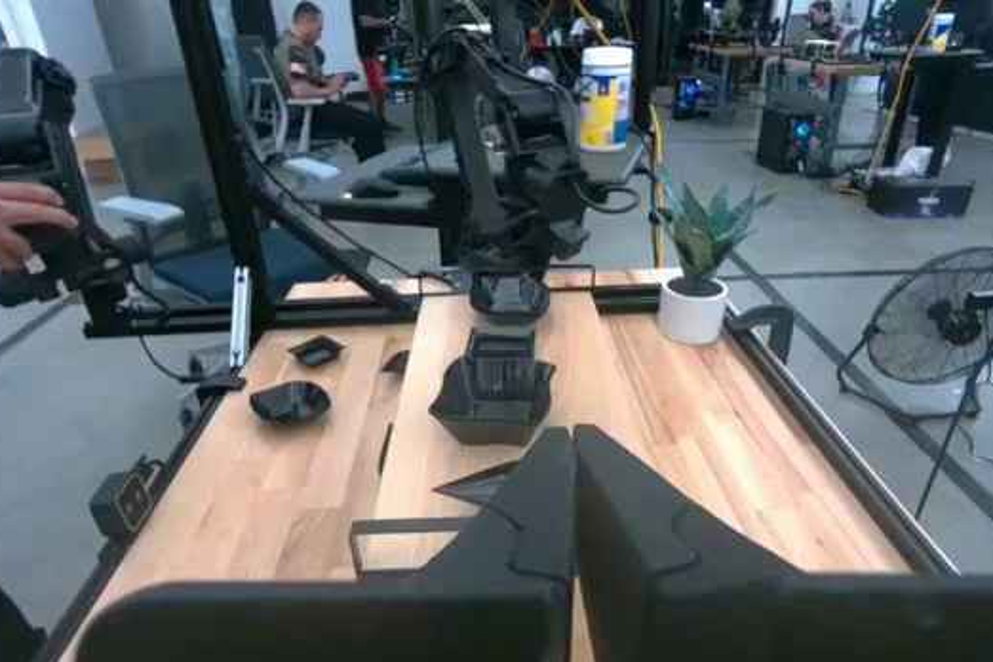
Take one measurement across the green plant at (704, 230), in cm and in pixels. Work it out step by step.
Real size ≈ 12.8 cm
Endpoints: (692, 283), (713, 194)
Apparent size = √((713 − 692)² + (283 − 194)²) = 91 px
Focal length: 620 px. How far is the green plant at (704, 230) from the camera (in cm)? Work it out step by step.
Distance from the camera = focal length × real size / apparent size = 620 × 12.8 / 91 = 87.2 cm
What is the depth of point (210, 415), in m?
0.77
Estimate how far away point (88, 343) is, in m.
2.63
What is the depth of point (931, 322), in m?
2.06
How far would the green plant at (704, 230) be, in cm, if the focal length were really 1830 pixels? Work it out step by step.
Distance from the camera = focal length × real size / apparent size = 1830 × 12.8 / 91 = 257.4 cm
